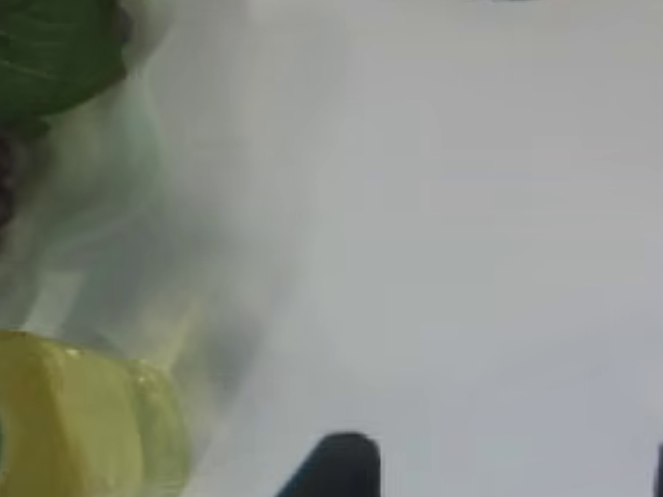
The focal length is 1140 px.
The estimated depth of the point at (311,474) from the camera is 4.3 inches.
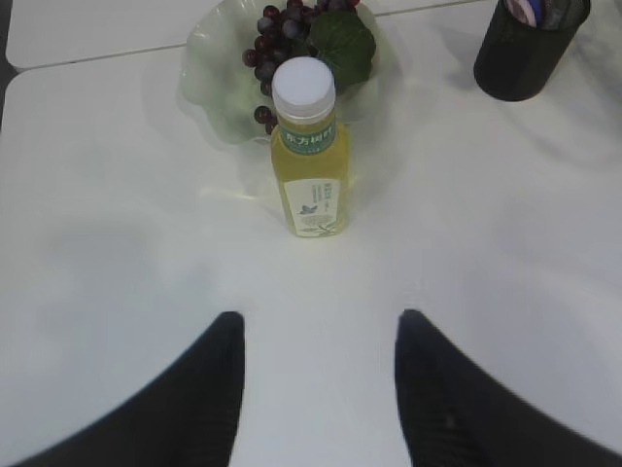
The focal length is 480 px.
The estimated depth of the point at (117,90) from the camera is 22.1 inches.
